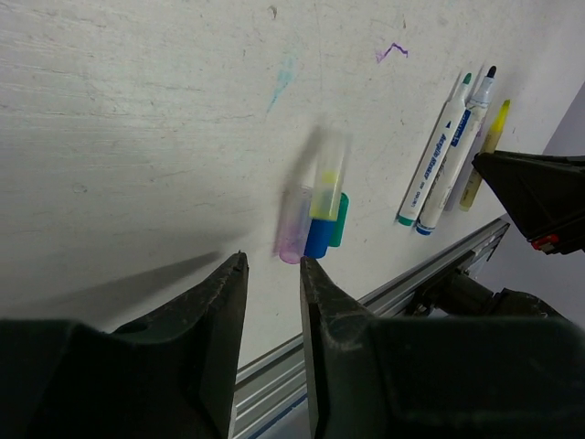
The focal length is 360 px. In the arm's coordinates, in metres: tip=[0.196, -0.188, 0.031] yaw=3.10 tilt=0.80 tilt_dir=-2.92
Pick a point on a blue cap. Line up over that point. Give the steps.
Blue cap: at (322, 229)
Spot straight below the gripper: (242, 240)
Offset right in the image ≈ 0.037 m
Offset up in the image ≈ -0.008 m (measured in the arm's xy plane; from this camera angle, the point appears above the landing spot)
Image right, in the arm's axes = (cos(yaw), sin(yaw)) = (cos(3.10), sin(3.10)) = (-0.999, 0.042)
Image up, in the arm's axes = (-sin(yaw), cos(yaw)) = (-0.042, -0.999)
Move = offset right × image right + offset up × image up = 0.037 × (-0.999, 0.042) + (-0.008) × (-0.042, -0.999) = (-0.037, 0.010) m
Target = tip + move = (0.196, -0.188) + (-0.037, 0.010) = (0.159, -0.178) m
Length of the move = √((-0.037)² + 0.010²) = 0.038 m
Lined up to begin with (within 0.02 m)? 0.038 ≥ 0.02, so no
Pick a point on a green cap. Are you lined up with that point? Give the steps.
Green cap: at (344, 203)
Spot straight below the gripper: (242, 240)
Offset right in the image ≈ 0.057 m
Offset up in the image ≈ -0.004 m
Image right, in the arm's axes = (cos(yaw), sin(yaw)) = (cos(3.10), sin(3.10)) = (-0.999, 0.042)
Image up, in the arm's axes = (-sin(yaw), cos(yaw)) = (-0.042, -0.999)
Move = offset right × image right + offset up × image up = 0.057 × (-0.999, 0.042) + (-0.004) × (-0.042, -0.999) = (-0.057, 0.006) m
Target = tip + move = (0.196, -0.188) + (-0.057, 0.006) = (0.139, -0.182) m
Length of the move = √((-0.057)² + 0.006²) = 0.057 m
Lined up (within 0.02 m)? 0.057 ≥ 0.02, so no
